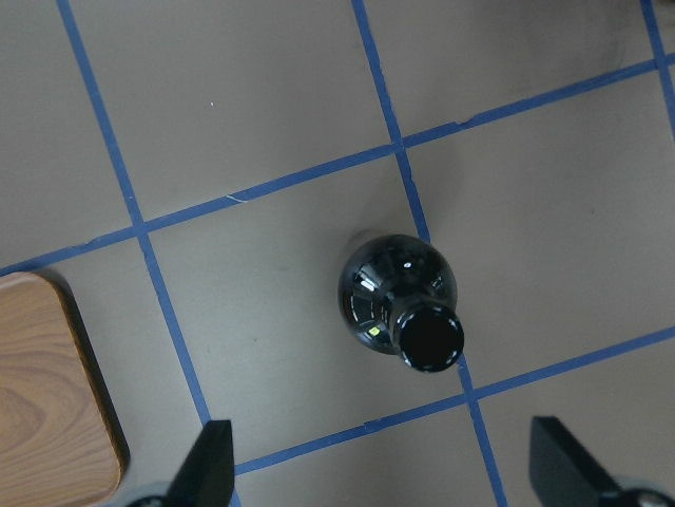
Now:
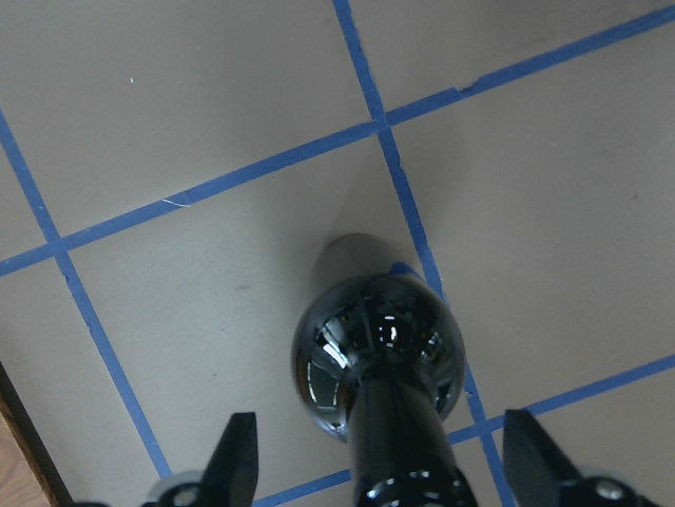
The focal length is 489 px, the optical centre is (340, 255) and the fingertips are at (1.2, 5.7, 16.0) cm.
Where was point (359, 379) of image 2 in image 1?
[387, 295]
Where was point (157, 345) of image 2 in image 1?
[211, 313]
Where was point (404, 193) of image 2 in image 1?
[414, 201]
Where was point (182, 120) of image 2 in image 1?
[247, 136]
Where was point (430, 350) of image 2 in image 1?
[435, 286]
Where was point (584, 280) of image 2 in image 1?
[553, 277]
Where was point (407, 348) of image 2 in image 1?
[421, 273]
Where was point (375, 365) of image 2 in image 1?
[398, 286]
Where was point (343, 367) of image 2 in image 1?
[373, 289]
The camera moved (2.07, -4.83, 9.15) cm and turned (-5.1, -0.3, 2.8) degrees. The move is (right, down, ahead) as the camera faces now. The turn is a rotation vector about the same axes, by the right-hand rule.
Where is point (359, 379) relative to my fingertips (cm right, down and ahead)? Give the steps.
In image 1: (387, 295)
Lens distortion: small
Corrected for the turn = (387, 295) rotated by (5.1, 0.3, -2.8) degrees = (390, 249)
Shift in y = 249 − 379 = -130 px
Pixels from centre = 249 − 255 = -6 px
Depth = (focal length × move down − pixels from centre × move ahead) / shift = (489 × (-4.83) − (-6) × 9.15) / (-130) = (-2361.87 − (-54.9)) / (-130) = -2306.97 / (-130) = 17.7 cm
Right of the camera = (x − centre x) × depth / focal length = (359 − 340) × 17.7 / 489 = 0.7 cm
Down from the camera = (y − centre y) × depth / focal length = (379 − 255) × 17.7 / 489 = 4.5 cm
From the fingertips = (right, down, depth) − fingertips = (0.7, 4.5, 17.7) − (1.2, 5.7, 16.0) = (-0.5, -1.2, 1.7) cm
If I closed now, would that point be between the fingertips? no
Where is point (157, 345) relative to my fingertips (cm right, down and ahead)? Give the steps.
In image 1: (211, 313)
Lens distortion: small
Corrected for the turn = (211, 313) rotated by (5.1, 0.3, -2.8) degrees = (217, 275)
Shift in y = 275 − 345 = -70 px
Pixels from centre = 275 − 255 = 20 px
Depth = (focal length × move down − pixels from centre × move ahead) / shift = (489 × (-4.83) − 20 × 9.15) / (-70) = (-2361.87 − 183) / (-70) = -2544.87 / (-70) = 36.4 cm
Right of the camera = (x − centre x) × depth / focal length = (157 − 340) × 36.4 / 489 = -13.6 cm
Down from the camera = (y − centre y) × depth / focal length = (345 − 255) × 36.4 / 489 = 6.7 cm
From the fingertips = (right, down, depth) − fingertips = (-13.6, 6.7, 36.4) − (1.2, 5.7, 16.0) = (-14.8, 1.0, 20.4) cm
If I closed now, would that point be between the fingertips? no
